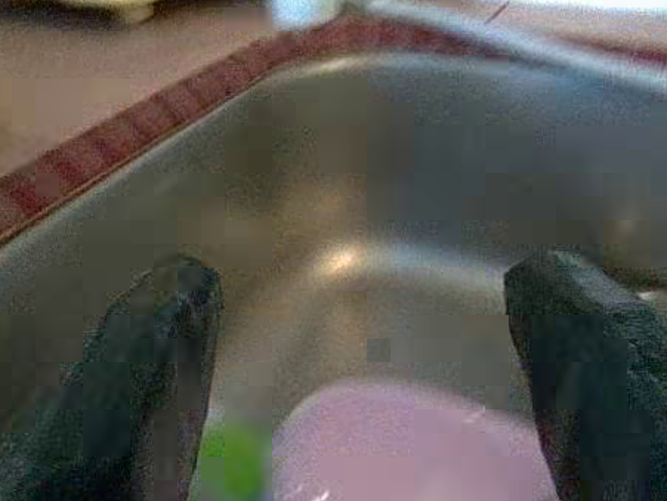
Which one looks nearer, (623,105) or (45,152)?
(45,152)

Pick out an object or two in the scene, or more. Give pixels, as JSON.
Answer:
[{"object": "purple cup", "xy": [423, 495]}]

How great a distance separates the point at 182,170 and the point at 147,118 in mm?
27

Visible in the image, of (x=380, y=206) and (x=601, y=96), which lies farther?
(x=380, y=206)

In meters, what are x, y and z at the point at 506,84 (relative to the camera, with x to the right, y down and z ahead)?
(0.087, -0.083, 0.298)

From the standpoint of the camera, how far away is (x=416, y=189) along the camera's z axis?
34.2cm

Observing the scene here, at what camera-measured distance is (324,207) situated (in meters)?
0.339

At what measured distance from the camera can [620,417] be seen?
2.63 inches

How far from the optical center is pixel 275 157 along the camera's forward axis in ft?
1.021

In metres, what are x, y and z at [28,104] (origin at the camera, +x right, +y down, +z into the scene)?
(-0.131, -0.063, 0.252)

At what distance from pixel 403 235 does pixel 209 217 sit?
12.3 cm

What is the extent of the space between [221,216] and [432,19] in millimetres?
153

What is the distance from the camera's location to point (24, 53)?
30.2cm

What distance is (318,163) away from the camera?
1.075 feet

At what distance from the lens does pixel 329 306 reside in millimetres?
338

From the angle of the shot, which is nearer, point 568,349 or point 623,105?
point 568,349

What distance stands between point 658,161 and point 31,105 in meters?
0.288

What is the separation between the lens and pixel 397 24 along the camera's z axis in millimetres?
324
